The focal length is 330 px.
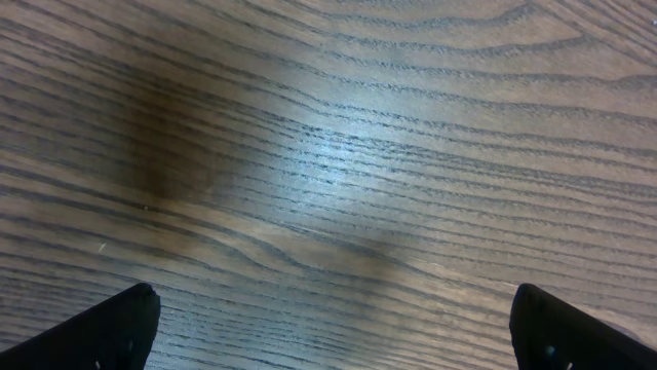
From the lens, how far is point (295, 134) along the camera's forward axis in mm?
129

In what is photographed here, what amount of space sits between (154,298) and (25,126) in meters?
0.075

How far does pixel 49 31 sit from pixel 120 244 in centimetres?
7.5

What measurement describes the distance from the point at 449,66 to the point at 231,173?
9.9cm

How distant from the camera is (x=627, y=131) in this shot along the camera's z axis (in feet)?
0.535

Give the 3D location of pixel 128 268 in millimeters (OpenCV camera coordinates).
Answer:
(-74, 30, 122)

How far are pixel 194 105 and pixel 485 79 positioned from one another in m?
0.120

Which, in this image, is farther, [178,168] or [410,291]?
[410,291]

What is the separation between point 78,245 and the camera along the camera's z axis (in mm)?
118

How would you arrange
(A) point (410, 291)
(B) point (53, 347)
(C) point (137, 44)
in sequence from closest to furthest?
(B) point (53, 347) < (C) point (137, 44) < (A) point (410, 291)

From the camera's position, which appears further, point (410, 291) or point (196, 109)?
point (410, 291)

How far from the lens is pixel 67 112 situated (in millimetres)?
112

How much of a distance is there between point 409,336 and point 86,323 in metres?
0.125

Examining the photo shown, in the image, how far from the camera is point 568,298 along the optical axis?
0.168 meters

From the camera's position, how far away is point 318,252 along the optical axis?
137 millimetres

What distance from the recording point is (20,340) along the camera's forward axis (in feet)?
0.386

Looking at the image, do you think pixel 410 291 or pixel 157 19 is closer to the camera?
pixel 157 19

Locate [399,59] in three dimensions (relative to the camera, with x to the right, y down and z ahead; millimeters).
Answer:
(28, -51, 135)

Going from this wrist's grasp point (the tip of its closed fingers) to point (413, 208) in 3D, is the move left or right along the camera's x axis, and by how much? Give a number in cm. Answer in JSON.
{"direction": "right", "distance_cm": 3.7}

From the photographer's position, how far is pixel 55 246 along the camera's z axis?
0.116m

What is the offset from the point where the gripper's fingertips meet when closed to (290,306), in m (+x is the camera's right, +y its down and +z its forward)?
(-0.016, 0.016, 0.042)

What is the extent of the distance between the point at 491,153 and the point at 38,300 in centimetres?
18.7

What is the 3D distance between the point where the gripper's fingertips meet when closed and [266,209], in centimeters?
4.9

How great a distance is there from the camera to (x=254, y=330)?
135mm

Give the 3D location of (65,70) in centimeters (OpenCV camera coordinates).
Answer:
(-8.9, -3.9, 11.1)

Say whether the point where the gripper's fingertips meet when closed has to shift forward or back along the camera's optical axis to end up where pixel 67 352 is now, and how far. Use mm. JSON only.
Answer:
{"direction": "back", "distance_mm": 32}

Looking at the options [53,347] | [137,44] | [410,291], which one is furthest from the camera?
[410,291]
